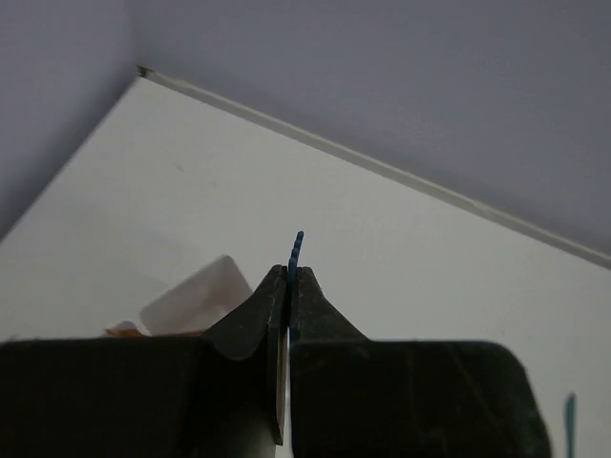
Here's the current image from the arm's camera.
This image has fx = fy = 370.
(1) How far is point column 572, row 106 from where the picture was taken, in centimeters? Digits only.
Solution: 46.9
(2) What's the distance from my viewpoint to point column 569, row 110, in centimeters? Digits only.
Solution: 47.4
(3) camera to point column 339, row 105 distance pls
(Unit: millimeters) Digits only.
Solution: 568
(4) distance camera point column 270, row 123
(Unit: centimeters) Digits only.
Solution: 61.5
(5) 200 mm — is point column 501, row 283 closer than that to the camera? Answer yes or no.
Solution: No
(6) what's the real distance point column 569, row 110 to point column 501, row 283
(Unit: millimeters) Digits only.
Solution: 261
